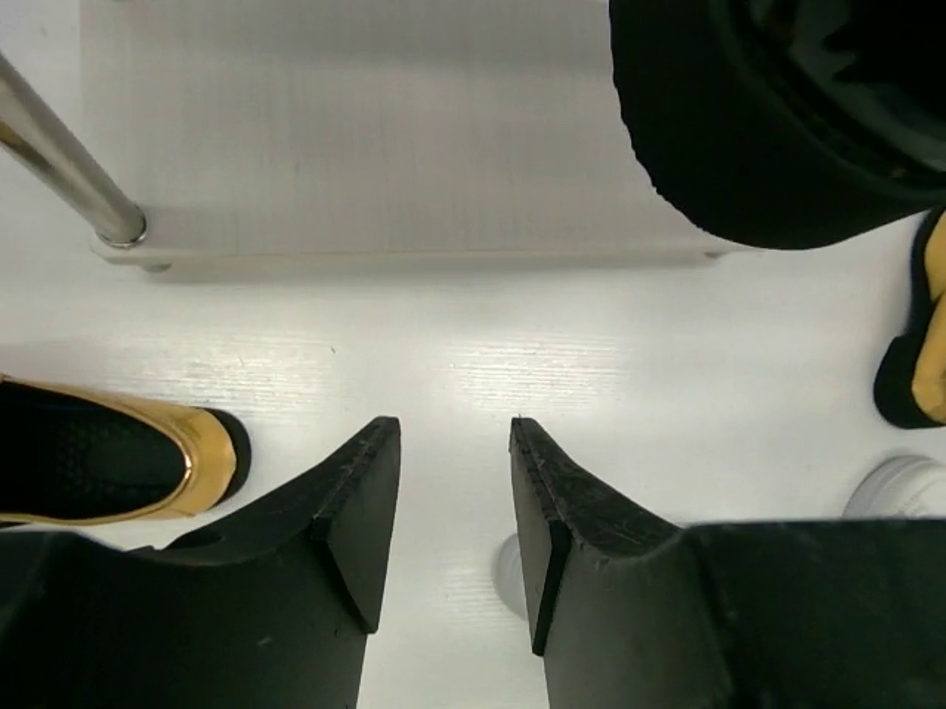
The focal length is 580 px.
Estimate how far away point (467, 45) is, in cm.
41.1
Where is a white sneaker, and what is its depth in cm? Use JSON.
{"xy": [908, 486], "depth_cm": 50.3}
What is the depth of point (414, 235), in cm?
38.8
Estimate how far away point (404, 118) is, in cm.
39.4
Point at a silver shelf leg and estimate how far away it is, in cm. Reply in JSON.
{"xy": [34, 133], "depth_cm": 22.6}
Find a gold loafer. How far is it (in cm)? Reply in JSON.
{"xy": [93, 457], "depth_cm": 35.5}
